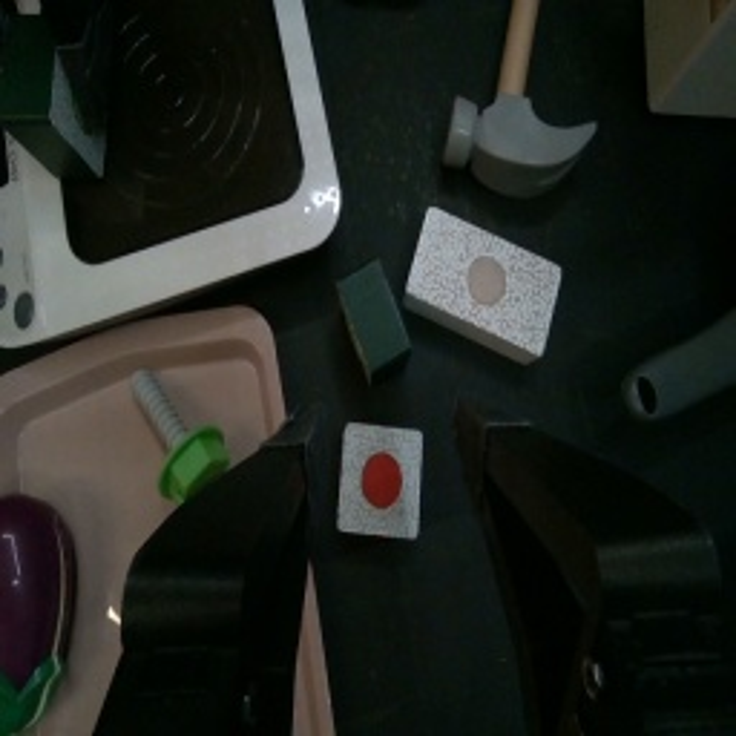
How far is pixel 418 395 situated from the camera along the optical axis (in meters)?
0.213

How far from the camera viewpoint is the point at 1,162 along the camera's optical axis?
0.194 meters

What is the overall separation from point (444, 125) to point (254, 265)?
0.115 meters

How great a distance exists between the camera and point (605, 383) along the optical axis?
21.6cm

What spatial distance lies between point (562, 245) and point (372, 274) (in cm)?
10.2

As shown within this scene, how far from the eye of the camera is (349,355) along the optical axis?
0.705ft

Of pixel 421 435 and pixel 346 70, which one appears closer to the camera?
pixel 421 435

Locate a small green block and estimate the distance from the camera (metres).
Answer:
(372,317), 0.191 metres

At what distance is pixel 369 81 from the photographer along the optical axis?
0.782 ft

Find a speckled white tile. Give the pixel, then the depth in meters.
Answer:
(487, 283), 0.204 meters

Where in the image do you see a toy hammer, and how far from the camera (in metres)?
[521,130], 0.211 metres

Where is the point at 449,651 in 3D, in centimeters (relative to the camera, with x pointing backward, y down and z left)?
(-19.5, 9.3, -3.5)

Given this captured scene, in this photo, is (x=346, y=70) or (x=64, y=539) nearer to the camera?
(x=64, y=539)

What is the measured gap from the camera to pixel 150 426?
20.6 cm

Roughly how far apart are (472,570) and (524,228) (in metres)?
0.128

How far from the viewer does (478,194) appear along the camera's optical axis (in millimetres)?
230

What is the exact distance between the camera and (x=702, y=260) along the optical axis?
22.7 cm

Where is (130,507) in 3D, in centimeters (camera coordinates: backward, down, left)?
(-20.0, 4.8, 10.7)

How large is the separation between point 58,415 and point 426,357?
0.565 feet
